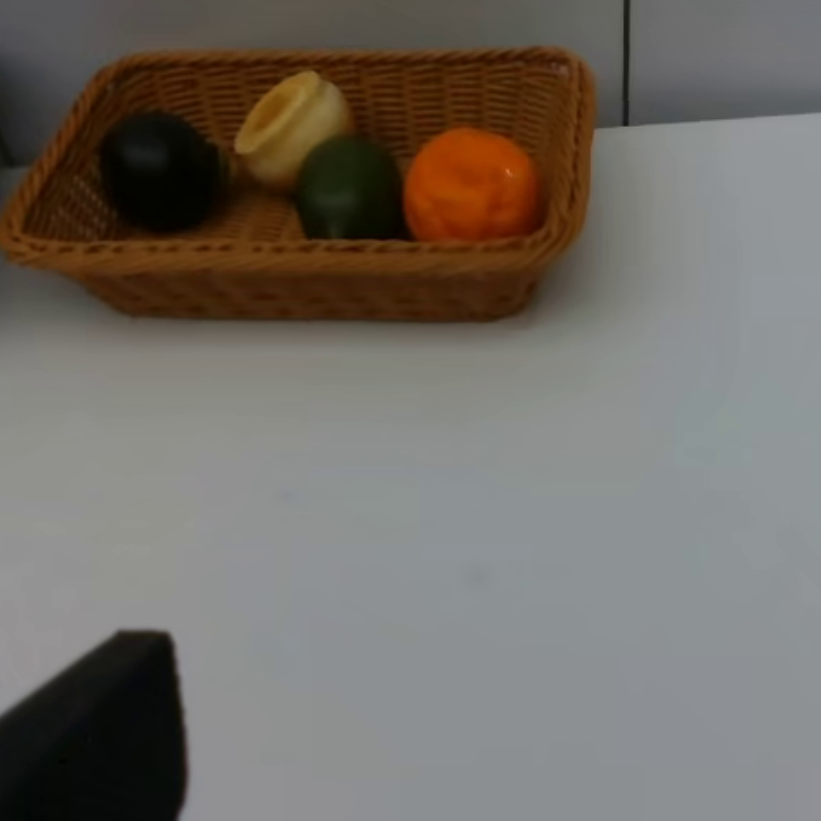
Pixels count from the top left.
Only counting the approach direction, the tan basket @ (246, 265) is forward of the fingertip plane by 0.39 m.
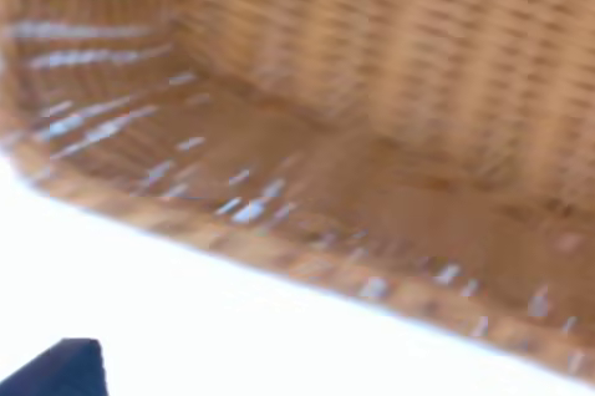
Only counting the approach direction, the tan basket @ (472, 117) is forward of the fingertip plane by 0.13 m.
